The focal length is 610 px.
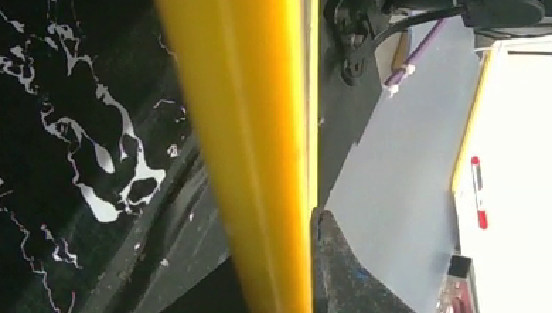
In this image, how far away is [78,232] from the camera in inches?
9.50

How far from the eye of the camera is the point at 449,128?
72.5 centimetres

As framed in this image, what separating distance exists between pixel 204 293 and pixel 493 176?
2.950 feet

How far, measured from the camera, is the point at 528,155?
2.92m

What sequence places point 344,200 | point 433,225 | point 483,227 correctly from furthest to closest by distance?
1. point 483,227
2. point 433,225
3. point 344,200

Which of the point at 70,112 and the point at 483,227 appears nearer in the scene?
the point at 70,112

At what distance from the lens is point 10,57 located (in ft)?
0.67

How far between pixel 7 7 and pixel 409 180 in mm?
471

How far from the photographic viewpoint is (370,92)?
19.04 inches

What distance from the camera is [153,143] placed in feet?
0.90

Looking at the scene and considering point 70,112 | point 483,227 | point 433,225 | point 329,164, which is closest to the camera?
point 70,112

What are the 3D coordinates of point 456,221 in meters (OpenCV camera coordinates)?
(0.245, 0.088, 0.820)

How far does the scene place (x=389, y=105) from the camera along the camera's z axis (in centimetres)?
53.2

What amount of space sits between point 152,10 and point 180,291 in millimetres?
137

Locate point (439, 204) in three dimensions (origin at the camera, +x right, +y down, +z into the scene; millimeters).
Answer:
(198, 58, 732)

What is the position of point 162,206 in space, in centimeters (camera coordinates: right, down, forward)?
(-5.2, 2.3, 28.4)

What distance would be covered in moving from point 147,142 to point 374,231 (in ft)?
1.02

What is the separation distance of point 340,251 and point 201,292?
30 mm

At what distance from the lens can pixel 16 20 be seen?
0.675ft

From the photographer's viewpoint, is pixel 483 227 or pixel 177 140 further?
pixel 483 227

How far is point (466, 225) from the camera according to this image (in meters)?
0.83

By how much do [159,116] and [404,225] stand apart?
398 mm

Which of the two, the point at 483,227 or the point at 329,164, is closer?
the point at 329,164
